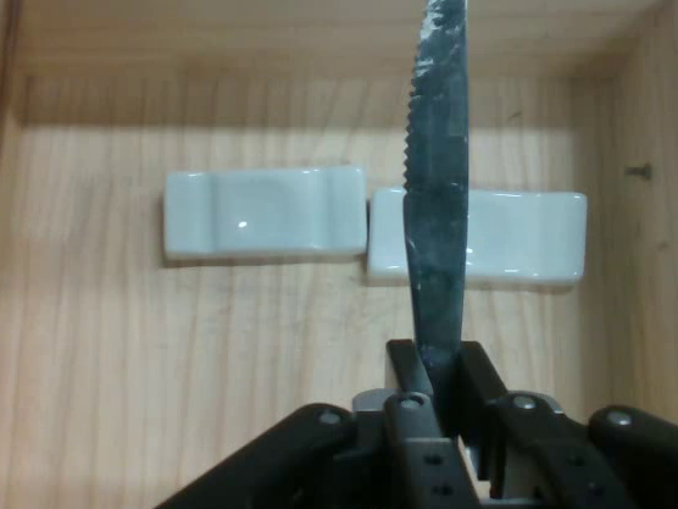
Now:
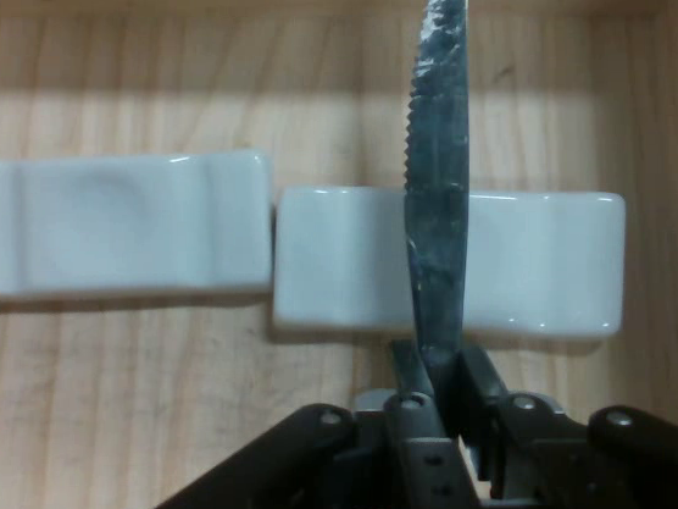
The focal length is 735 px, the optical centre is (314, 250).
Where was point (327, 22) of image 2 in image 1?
[399, 83]
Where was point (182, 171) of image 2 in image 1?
[313, 178]
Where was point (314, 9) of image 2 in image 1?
[391, 75]
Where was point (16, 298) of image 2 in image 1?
[210, 256]
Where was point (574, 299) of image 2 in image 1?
[554, 258]
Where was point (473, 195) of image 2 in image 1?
[491, 194]
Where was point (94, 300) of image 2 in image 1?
[254, 259]
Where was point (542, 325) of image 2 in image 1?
[535, 274]
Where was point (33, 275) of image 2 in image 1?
[220, 242]
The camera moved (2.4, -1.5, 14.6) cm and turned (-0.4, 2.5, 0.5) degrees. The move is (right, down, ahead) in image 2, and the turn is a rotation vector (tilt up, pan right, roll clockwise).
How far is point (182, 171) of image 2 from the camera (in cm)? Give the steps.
Same point in image 1: (313, 178)
Lens distortion: small
Without the rotation = (313, 178) rotated by (0.4, -2.5, -0.5) degrees = (280, 173)
Shift in x = 280 − 182 = 98 px
Pixels from centre = 280 − 314 = -34 px
Depth = (focal length × move right − pixels from centre × move ahead) ÷ shift = (735 × 2.4 − (-34) × 14.6) ÷ 98 = (1764 − (-496.4)) ÷ 98 = 2260.4 ÷ 98 = 23.1 cm
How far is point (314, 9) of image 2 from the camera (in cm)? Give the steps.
Same point in image 1: (391, 75)
Lens distortion: small
Without the rotation = (391, 75) rotated by (0.4, -2.5, -0.5) degrees = (357, 70)
Shift in y = 70 − 9 = 61 px
Pixels from centre = 70 − 250 = -180 px
Depth = (focal length × move down − pixels from centre × move ahead) ÷ shift = (735 × (-1.5) − (-180) × 14.6) ÷ 61 = (-1102.5 − (-2628)) ÷ 61 = 1525.5 ÷ 61 = 25.0 cm
